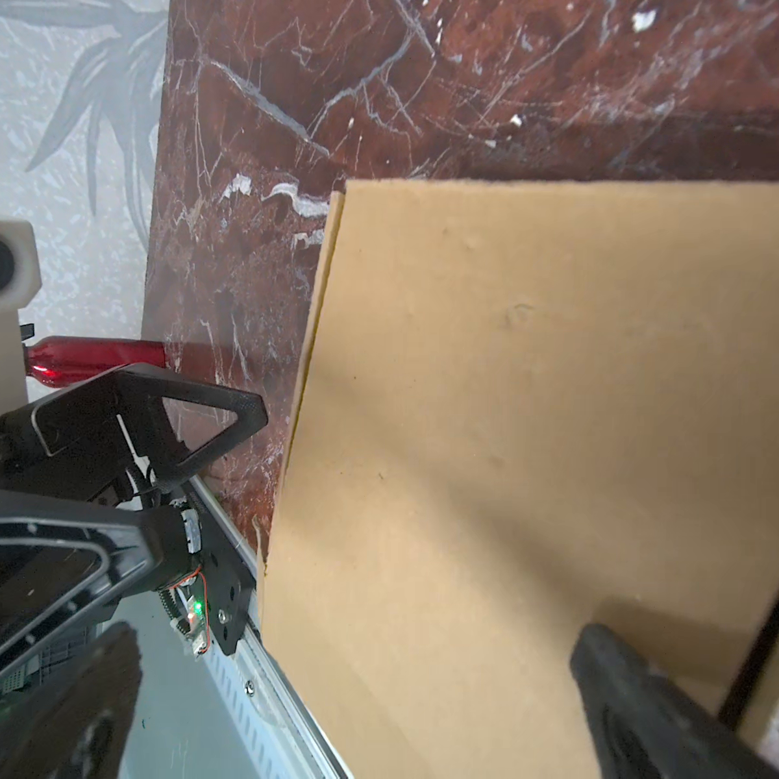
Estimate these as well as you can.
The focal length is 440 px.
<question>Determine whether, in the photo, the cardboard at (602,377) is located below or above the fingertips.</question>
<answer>In the photo, the cardboard at (602,377) is above the fingertips.</answer>
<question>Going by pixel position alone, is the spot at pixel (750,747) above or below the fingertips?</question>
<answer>The spot at pixel (750,747) appears below the fingertips in the photo.</answer>
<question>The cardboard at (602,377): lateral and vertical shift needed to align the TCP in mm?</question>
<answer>I'd say 55 millimeters right and 48 millimeters up.</answer>
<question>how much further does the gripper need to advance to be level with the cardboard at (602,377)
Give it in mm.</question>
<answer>Estimated 23 millimeters.</answer>
